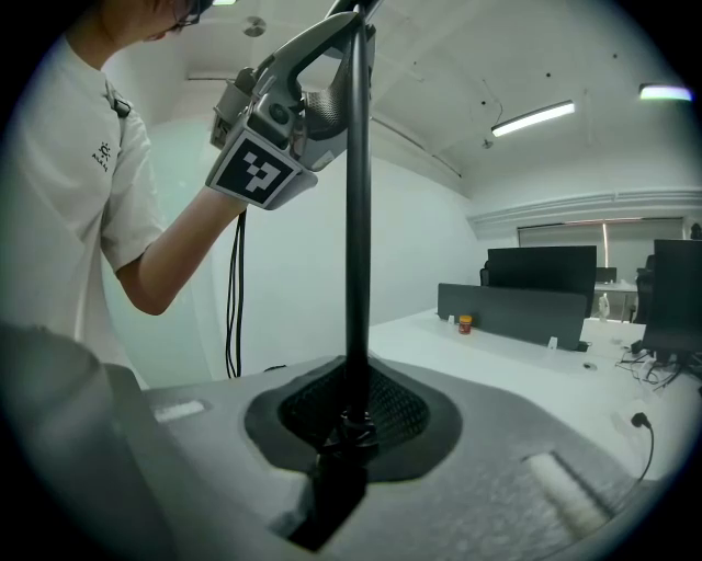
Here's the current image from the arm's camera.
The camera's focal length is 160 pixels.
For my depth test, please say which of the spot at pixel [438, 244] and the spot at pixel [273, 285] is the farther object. the spot at pixel [438, 244]
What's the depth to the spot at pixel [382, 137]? 2.05 m
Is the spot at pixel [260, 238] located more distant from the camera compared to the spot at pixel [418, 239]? no
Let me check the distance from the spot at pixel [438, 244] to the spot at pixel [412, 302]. 1.03 m
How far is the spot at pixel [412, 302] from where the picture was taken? 2.11 m
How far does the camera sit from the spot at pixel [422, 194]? 2.26 m
